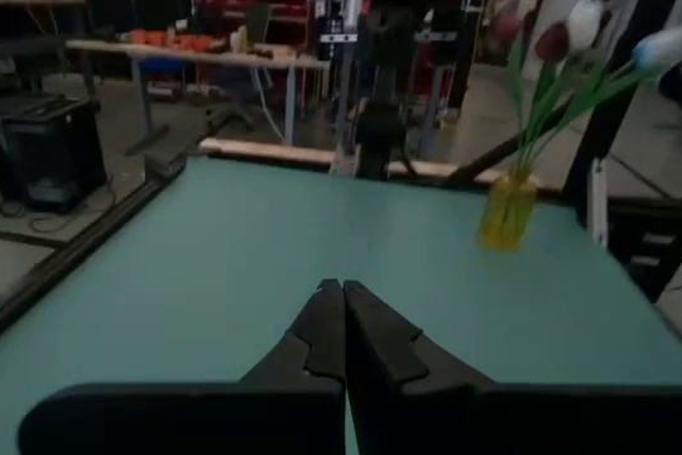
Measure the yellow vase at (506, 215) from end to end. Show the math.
Actual size ≈ 12.5 cm
Edge pixels: (496, 249), (520, 168)
Apparent size = sqrt((520 - 496)^2 + (249 - 168)^2) = 84 px
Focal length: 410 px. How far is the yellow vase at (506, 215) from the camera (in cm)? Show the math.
Depth = focal length * actual size / apparent size = 410 * 12.5 / 84 = 61.0 cm
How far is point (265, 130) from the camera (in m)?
3.778
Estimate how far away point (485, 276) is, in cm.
55.8
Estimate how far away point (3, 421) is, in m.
0.349
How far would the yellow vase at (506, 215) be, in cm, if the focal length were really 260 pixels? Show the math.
Depth = focal length * actual size / apparent size = 260 * 12.5 / 84 = 38.7 cm
